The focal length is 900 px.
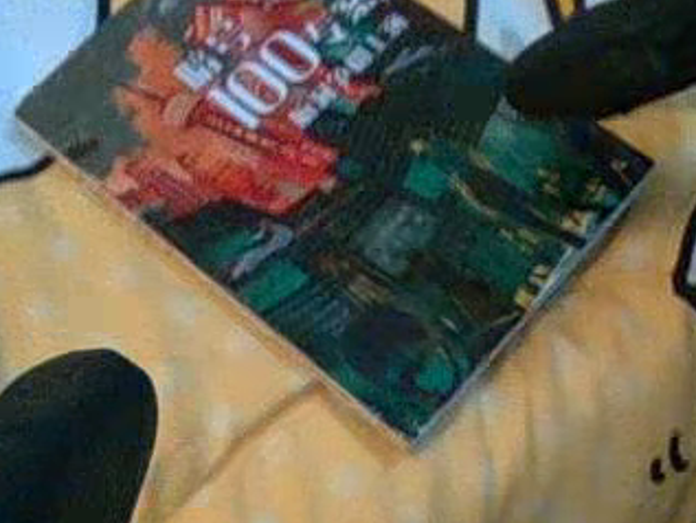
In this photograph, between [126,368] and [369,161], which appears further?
[369,161]

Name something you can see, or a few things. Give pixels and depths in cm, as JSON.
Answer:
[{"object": "book", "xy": [330, 157], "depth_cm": 33.6}]

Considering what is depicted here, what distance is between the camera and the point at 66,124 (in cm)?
34.5

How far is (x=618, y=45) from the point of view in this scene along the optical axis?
261mm

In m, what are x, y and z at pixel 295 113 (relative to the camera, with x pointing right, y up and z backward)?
(-0.020, 0.056, -0.344)

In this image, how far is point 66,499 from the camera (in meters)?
0.075

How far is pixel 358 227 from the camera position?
0.323 m

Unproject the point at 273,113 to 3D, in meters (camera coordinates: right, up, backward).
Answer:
(-0.028, 0.056, -0.344)

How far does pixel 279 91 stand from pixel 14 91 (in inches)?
4.12

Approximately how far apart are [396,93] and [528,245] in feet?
0.259

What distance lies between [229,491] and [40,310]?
92 millimetres

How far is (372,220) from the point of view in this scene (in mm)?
325

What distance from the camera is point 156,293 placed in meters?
0.313

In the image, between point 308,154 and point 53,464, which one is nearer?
point 53,464

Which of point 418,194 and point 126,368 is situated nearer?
point 126,368

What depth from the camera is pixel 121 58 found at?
1.170 feet

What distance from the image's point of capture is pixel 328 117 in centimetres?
34.4

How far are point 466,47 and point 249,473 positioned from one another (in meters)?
0.185
